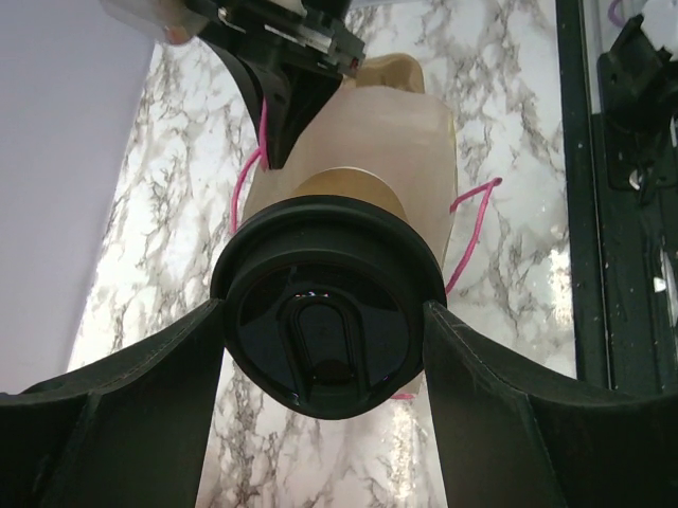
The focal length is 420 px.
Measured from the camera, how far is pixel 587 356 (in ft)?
1.523

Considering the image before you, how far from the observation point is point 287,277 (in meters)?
0.136

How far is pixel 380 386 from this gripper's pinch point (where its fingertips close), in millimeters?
36

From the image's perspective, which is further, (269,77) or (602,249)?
(602,249)

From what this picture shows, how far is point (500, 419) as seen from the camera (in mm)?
75

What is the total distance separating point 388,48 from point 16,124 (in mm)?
548

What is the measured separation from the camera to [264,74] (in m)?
0.214

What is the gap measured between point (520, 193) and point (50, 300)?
0.689 metres

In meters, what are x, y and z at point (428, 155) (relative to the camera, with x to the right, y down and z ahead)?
(0.054, -0.065, 0.260)

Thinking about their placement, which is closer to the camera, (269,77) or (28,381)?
(269,77)

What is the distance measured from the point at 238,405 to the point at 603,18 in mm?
733

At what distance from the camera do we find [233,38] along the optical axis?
0.651 ft

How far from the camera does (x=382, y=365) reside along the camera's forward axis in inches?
5.94

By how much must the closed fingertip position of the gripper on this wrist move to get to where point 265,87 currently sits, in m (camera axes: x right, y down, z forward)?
(-0.037, -0.115, 0.083)

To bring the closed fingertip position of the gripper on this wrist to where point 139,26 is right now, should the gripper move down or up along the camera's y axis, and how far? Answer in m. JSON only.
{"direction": "up", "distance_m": 0.110}

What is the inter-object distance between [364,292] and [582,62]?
60.5 centimetres

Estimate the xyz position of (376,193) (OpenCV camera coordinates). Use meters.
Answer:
(0.015, -0.029, 0.183)

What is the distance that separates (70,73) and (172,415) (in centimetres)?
73.3

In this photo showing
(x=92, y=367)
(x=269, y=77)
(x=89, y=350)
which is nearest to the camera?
(x=92, y=367)

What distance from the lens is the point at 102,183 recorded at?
69.7cm

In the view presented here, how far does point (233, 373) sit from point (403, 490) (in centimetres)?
26.2

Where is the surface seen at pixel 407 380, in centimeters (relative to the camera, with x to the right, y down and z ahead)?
(2.4, 4.5, 15.4)

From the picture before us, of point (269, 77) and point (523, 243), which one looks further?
point (523, 243)

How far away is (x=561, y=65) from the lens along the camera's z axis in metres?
0.572

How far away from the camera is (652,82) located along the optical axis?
0.411 meters

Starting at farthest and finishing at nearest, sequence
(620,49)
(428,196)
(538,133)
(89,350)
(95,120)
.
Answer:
1. (95,120)
2. (89,350)
3. (538,133)
4. (620,49)
5. (428,196)

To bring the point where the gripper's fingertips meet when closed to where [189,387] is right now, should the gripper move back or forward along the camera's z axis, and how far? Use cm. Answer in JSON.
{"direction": "back", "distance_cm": 4.0}
